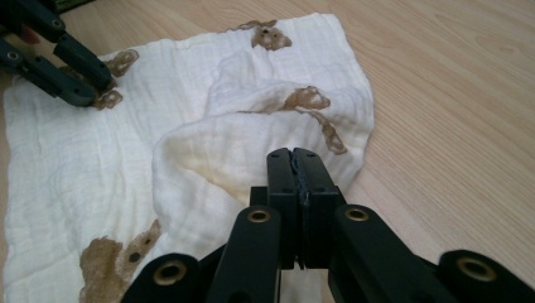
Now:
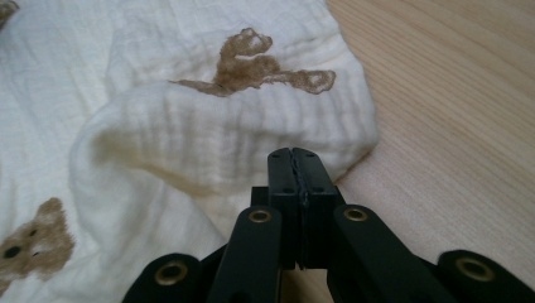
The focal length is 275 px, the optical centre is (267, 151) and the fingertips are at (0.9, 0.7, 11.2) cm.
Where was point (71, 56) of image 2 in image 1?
[182, 102]
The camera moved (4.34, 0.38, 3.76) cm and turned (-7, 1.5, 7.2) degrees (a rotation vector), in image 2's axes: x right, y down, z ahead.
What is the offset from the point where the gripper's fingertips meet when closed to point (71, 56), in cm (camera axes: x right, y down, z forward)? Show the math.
Match in image 1: (182, 102)
Lens distortion: small
Without the rotation = (182, 102) rotated by (7, -1.5, -7.2) degrees = (164, 78)
Parallax in x = 164 − 71 = 93 px
Pixels from centre = 164 − 267 = -103 px
Depth = (focal length × move right − pixels from centre × move ahead) ÷ parallax = (275 × 4.34 − (-103) × 3.76) ÷ 93 = (1193.5 − (-387.28)) ÷ 93 = 1580.78 ÷ 93 = 17.0 cm
Right of the camera = (x − centre x) × depth ÷ focal length = (71 − 267) × 17.0 ÷ 275 = -12.1 cm
Down from the camera = (y − centre y) × depth ÷ focal length = (56 − 151) × 17.0 ÷ 275 = -5.9 cm
Offset = (right, down, depth) − fingertips = (-12.1, -5.9, 17.0) − (0.9, 0.7, 11.2) = (-13.0, -6.6, 5.8) cm
Between the fingers? no
